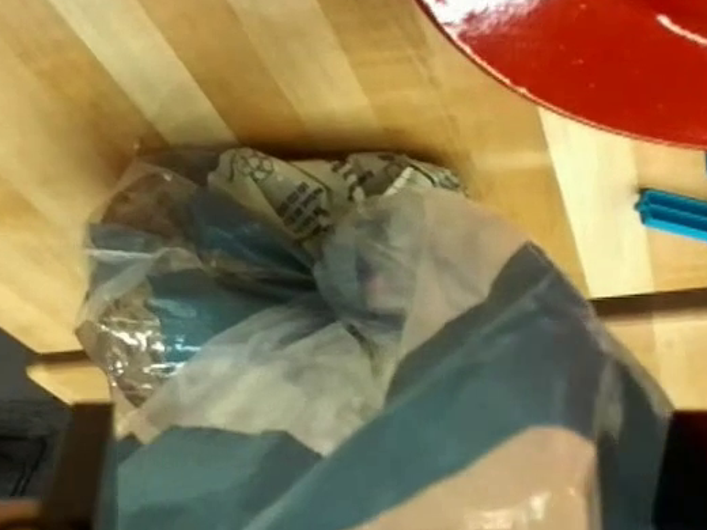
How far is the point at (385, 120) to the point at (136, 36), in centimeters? 9.2 centimeters
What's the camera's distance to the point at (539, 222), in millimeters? 419 millimeters
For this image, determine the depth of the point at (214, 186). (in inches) 14.4 inches
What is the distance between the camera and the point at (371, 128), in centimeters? 36.8 centimeters
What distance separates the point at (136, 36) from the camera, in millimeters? 328 millimeters
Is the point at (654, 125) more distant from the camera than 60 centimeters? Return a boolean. false
